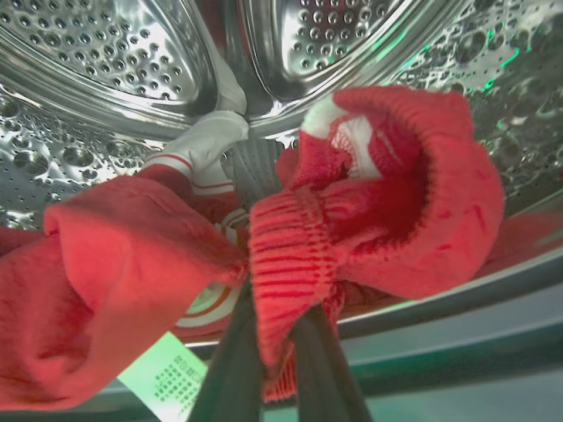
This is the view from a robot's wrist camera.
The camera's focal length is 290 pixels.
Operator: What's the camera depth reading for pixel (223, 126)? No need to be exact.
Robot: The depth is 12in.
Operator: Let me know the depth of pixel (214, 141). No need to be exact.
Robot: 11in or so.
Operator: Distance of pixel (207, 117) from the lens? No need to be exact.
Robot: 12in from the camera.
Operator: How distant is pixel (278, 99) from pixel (207, 117)? No need to be exact.
Robot: 3in or so.
Operator: From pixel (223, 126), how far is pixel (214, 141)? No need to be exact.
Robot: Best guess: 1in.
Operator: Tell me how far into the scene pixel (243, 116) sits, measured from the camera. No need to be exact.
Robot: 13in, roughly.
